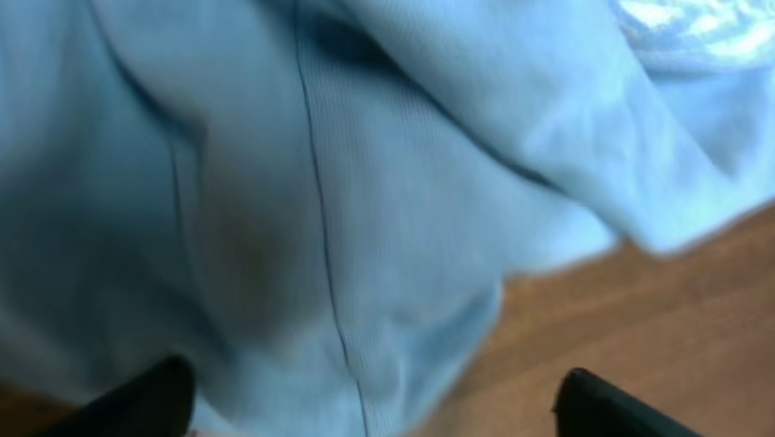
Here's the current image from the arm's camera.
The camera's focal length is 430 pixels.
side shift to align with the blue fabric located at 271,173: left by 2.3 cm
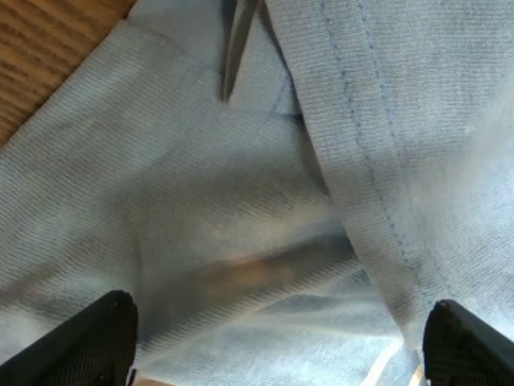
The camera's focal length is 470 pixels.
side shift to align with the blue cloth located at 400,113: right by 2.3 cm
